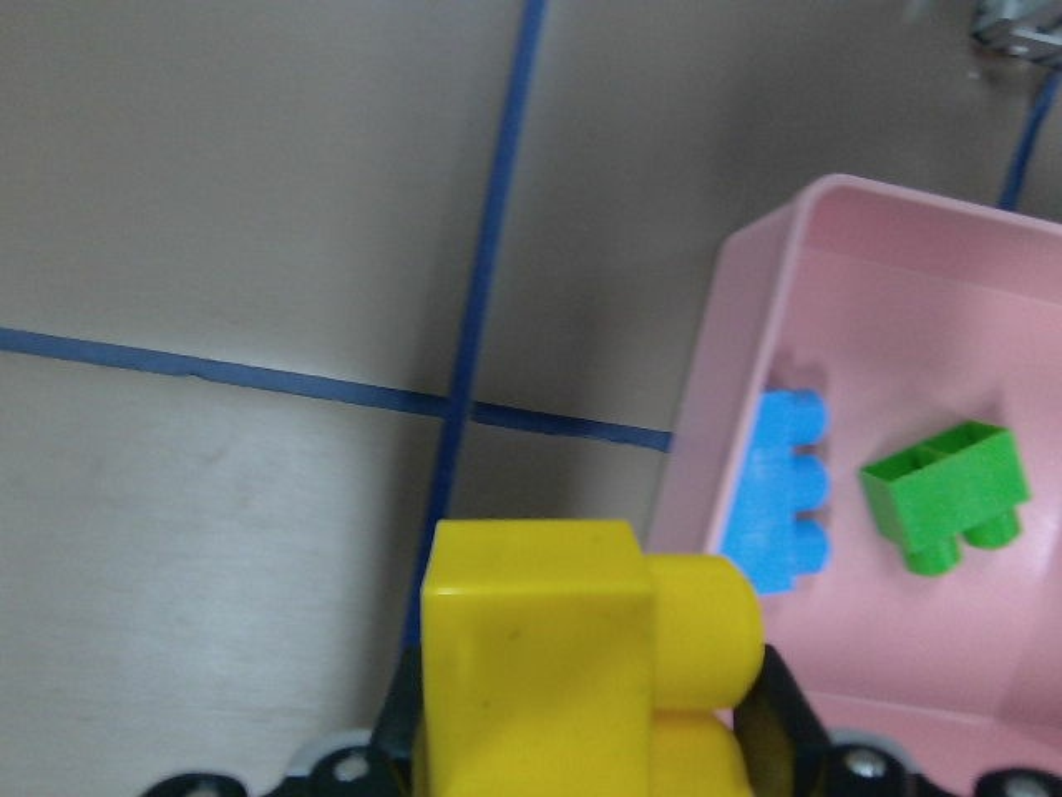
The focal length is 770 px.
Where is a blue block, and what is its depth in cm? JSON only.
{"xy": [775, 543], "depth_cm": 33.8}
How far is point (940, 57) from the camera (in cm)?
35.0
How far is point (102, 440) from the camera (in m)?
0.327
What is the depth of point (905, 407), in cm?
36.7
